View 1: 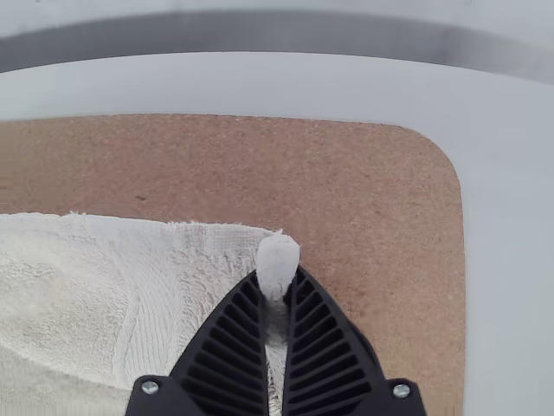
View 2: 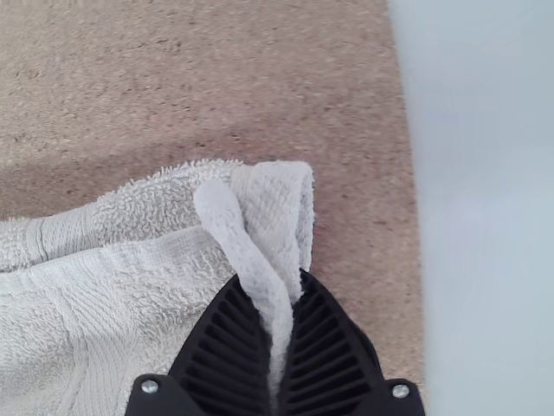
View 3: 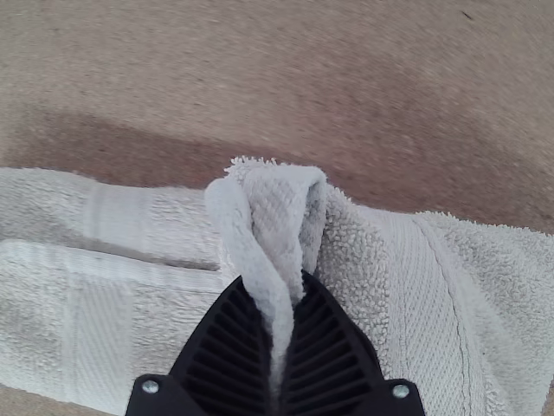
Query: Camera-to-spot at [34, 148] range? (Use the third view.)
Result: Roughly 18.7 cm.
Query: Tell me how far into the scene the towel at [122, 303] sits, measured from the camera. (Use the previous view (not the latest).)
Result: Roughly 13.2 cm.
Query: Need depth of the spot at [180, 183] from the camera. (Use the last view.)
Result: Roughly 18.7 cm.
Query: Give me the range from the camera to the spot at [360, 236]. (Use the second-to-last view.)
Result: Roughly 12.5 cm.
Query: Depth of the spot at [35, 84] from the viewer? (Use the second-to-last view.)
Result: Roughly 14.5 cm.
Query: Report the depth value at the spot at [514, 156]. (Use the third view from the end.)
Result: Roughly 27.4 cm.
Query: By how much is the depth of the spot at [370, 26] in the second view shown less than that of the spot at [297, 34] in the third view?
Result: 6.4 cm.
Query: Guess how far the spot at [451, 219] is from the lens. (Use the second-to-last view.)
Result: Roughly 12.2 cm.
